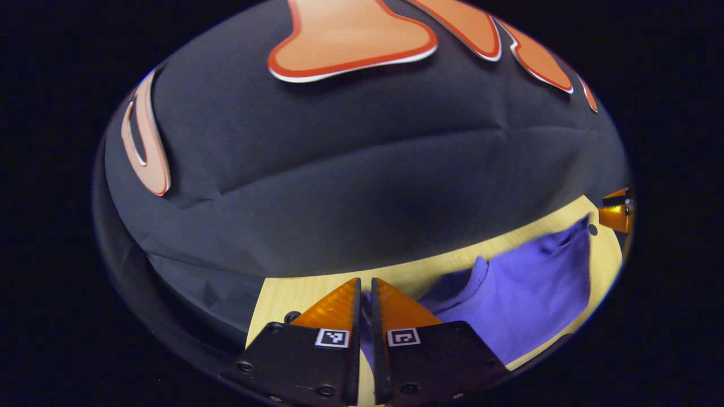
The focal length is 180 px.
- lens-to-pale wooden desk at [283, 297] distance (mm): 381
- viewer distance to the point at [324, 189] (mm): 176
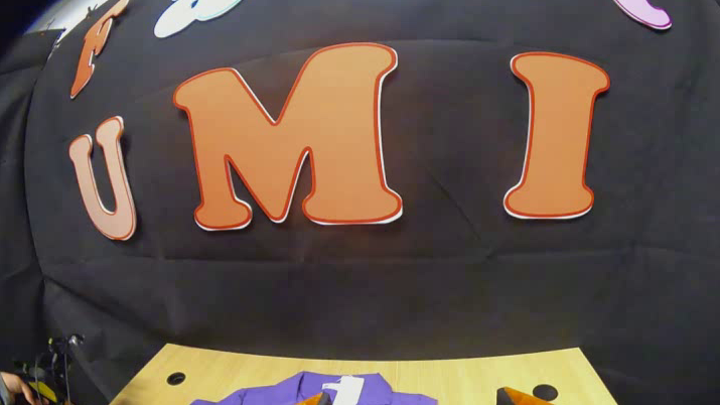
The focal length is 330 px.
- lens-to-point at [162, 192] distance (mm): 523
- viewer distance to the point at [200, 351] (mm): 725
